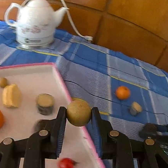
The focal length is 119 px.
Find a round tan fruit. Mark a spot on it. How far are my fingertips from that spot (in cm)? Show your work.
Where the fingertips would meet: pixel (77, 110), depth ≈ 13.1 cm
Round tan fruit: pixel (78, 113), depth ≈ 10.3 cm
Forward = object depth - fingertip depth = 10.3 - 13.1 = -2.8 cm
Right of the fingertips ≈ 0.1 cm
Down from the fingertips ≈ -0.4 cm
Total distance = √(forward² + right² + down²) = √((-2.8)² + 0.1² + (-0.4)²) = 2.8 cm
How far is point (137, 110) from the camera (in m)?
0.271
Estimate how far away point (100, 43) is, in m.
0.566
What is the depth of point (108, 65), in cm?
42.8
